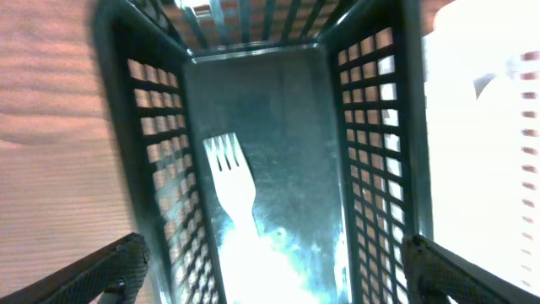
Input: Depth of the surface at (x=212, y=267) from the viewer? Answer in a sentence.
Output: The surface at (x=212, y=267) is at a depth of 19.9 cm.
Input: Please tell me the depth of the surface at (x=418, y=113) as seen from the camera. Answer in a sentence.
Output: The range from the camera to the surface at (x=418, y=113) is 12.3 cm.
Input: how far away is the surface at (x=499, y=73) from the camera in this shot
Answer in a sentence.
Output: The z-distance from the camera to the surface at (x=499, y=73) is 20.7 cm.
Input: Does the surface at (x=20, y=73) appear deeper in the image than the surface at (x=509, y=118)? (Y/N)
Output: N
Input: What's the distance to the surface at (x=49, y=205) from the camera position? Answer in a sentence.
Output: The depth of the surface at (x=49, y=205) is 19.2 cm.
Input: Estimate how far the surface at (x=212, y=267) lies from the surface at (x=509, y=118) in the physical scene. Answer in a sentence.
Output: A straight line from the surface at (x=509, y=118) to the surface at (x=212, y=267) would be 25.6 cm long.
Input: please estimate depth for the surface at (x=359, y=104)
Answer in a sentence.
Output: Relative to the camera, the surface at (x=359, y=104) sits at a depth of 16.6 cm.
